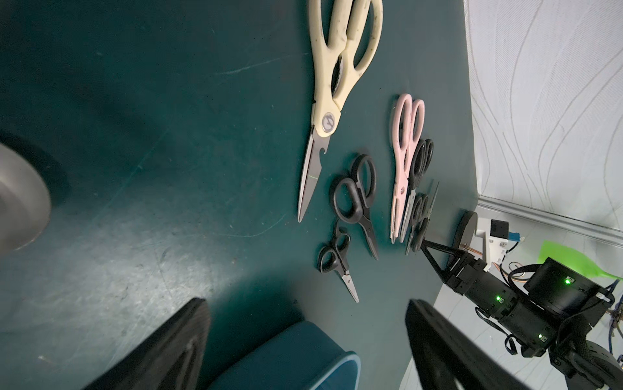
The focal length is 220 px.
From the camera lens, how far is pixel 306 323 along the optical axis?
0.236 m

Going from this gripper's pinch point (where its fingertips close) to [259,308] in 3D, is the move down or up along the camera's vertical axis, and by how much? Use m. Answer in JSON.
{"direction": "down", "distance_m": 0.050}

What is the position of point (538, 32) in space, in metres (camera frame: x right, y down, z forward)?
(0.348, -0.222, 0.328)

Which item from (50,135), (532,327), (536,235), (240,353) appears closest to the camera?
(50,135)

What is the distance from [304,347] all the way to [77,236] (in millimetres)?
189

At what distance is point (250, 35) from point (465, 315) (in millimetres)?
898

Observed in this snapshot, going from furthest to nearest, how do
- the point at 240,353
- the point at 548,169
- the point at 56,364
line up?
the point at 548,169 > the point at 240,353 > the point at 56,364

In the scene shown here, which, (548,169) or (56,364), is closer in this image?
(56,364)

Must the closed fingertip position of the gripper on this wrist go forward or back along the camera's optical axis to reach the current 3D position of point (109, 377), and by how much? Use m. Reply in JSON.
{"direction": "back", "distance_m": 0.036}

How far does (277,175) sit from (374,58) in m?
0.149

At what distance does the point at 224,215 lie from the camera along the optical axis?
0.153m

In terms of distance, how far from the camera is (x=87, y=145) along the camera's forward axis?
3.95 inches

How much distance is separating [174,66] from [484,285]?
47.2 centimetres

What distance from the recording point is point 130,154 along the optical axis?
0.111 meters

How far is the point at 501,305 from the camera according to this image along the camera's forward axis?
335mm

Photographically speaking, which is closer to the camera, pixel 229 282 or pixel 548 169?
pixel 229 282

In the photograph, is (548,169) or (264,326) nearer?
(264,326)

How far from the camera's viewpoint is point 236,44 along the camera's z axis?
0.130 m

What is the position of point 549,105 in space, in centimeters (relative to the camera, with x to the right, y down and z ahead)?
(45.8, -14.9, 41.2)

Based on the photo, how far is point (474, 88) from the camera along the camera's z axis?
0.447 meters

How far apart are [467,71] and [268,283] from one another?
1.522ft

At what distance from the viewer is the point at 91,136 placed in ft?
0.329

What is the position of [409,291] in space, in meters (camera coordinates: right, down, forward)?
(0.228, 0.215, 0.496)

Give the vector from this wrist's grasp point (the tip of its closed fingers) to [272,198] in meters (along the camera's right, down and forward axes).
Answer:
(-0.030, -0.044, 0.081)

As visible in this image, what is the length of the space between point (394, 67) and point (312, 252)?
0.685 ft

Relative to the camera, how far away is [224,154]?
0.142 metres

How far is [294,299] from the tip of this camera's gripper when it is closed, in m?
0.147
